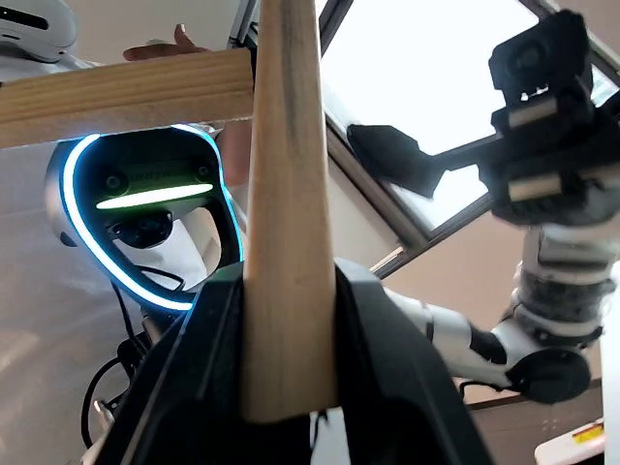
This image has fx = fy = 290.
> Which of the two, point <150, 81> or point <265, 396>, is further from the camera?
point <150, 81>
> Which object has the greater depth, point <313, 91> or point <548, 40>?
point <548, 40>
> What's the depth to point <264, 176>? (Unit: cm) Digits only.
8.7
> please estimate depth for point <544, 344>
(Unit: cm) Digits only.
29.8
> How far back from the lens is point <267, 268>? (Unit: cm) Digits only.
7.7
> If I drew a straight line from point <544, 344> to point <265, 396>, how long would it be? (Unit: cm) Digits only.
34.6
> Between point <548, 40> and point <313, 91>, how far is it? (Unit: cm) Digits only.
16.3
